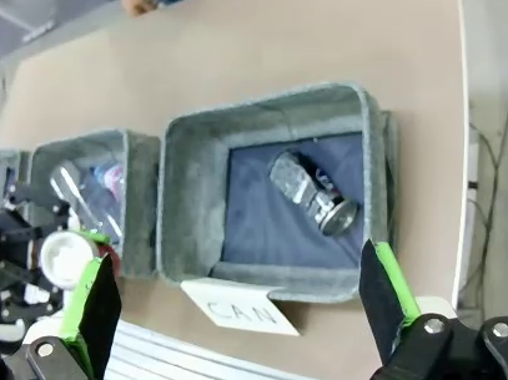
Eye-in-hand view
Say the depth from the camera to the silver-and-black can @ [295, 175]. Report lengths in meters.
0.529 meters
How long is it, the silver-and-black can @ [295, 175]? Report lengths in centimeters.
11.9 centimeters
